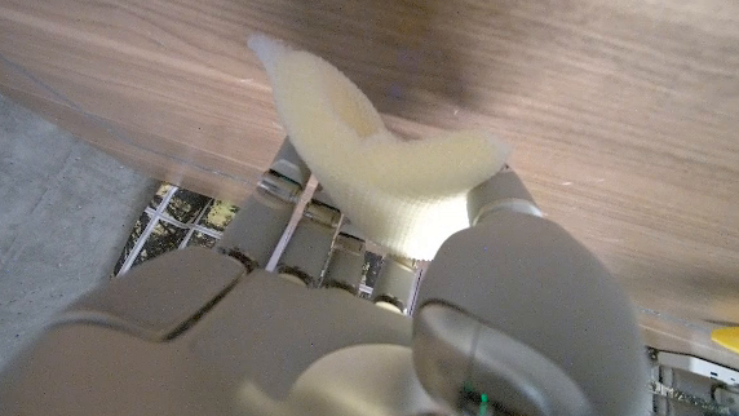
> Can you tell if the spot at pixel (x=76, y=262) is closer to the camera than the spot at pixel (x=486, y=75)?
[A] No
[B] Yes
A
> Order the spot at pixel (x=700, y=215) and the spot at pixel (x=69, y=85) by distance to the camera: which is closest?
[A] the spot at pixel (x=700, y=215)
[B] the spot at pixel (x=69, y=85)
A
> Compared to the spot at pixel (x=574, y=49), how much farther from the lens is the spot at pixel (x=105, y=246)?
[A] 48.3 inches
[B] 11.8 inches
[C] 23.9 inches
C
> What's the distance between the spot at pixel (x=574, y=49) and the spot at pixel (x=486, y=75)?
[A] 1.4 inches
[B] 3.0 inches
A
